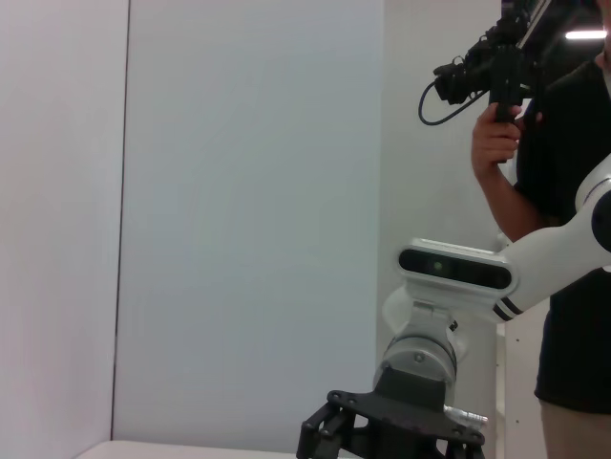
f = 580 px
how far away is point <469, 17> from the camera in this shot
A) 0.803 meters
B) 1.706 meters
B
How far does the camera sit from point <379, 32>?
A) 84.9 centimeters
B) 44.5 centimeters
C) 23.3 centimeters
A
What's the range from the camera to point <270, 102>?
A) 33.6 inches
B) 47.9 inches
A
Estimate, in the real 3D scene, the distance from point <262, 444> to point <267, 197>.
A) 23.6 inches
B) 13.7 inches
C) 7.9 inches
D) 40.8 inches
B
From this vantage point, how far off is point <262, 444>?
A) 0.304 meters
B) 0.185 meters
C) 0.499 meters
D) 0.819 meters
D
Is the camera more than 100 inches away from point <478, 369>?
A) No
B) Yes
A
